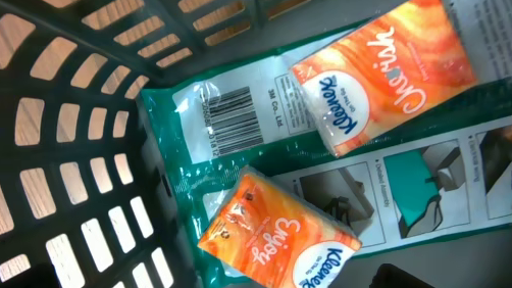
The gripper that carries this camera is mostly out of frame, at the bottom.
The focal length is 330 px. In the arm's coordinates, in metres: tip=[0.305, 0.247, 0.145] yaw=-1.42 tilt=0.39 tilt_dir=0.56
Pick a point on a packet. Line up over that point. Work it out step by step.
Packet: pixel (271, 235)
Spot straight below the gripper: (235, 212)
Offset right in the image ≈ 0.020 m
Offset up in the image ≈ -0.012 m
Image right, in the arm's axes = (cos(yaw), sin(yaw)) = (cos(-1.42), sin(-1.42)) = (0.150, -0.989)
Image up, in the arm's axes = (-sin(yaw), cos(yaw)) = (0.989, 0.150)
Move = offset right × image right + offset up × image up = 0.020 × (0.150, -0.989) + (-0.012) × (0.989, 0.150) = (-0.009, -0.022) m
Target = tip + move = (0.305, 0.247) + (-0.009, -0.022) = (0.296, 0.225) m
Length of the move = √((-0.009)² + (-0.022)²) = 0.024 m
Already lined up (within 0.02 m)? 0.024 ≥ 0.02, so no
